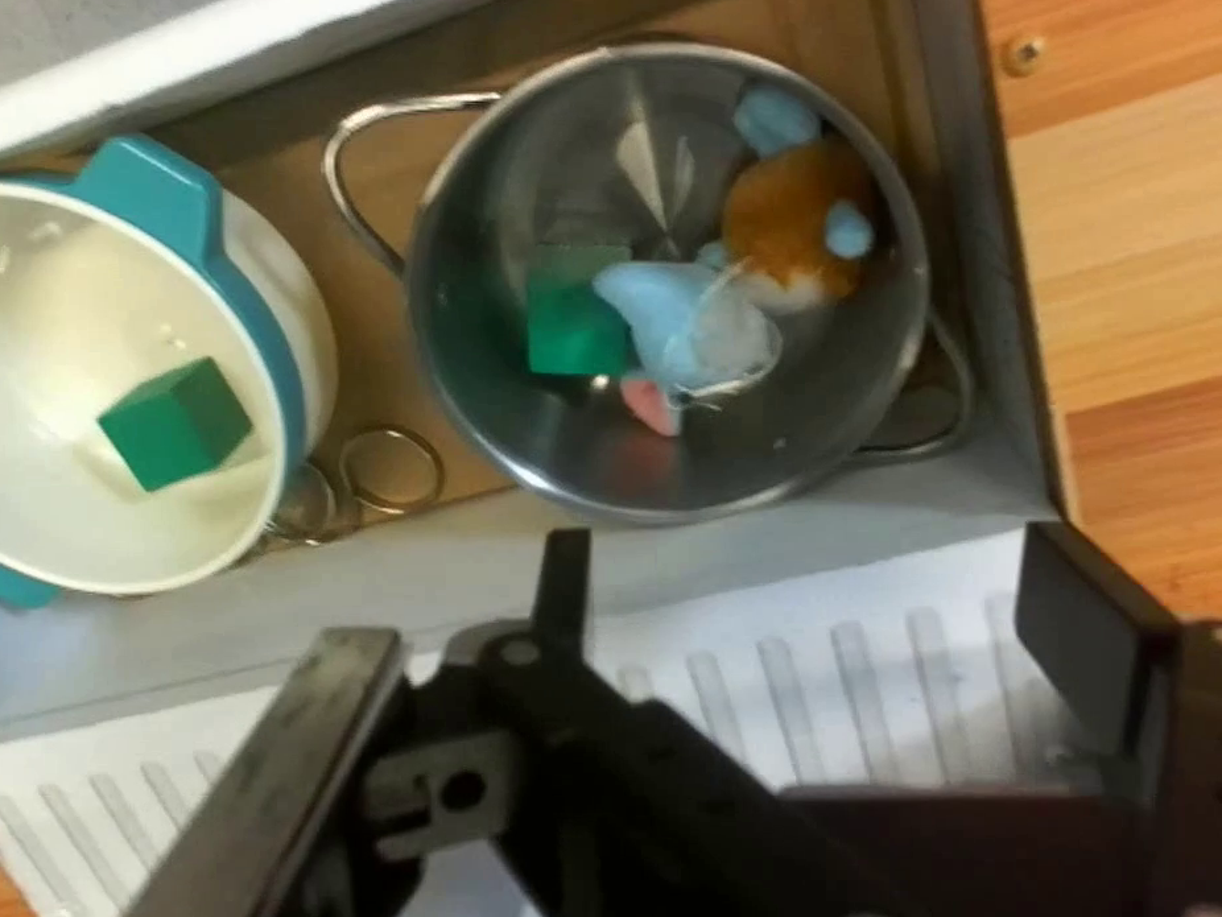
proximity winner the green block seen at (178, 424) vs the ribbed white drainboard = ribbed white drainboard
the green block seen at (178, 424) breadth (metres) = 0.039
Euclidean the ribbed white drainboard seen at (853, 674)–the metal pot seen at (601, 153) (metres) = 0.156
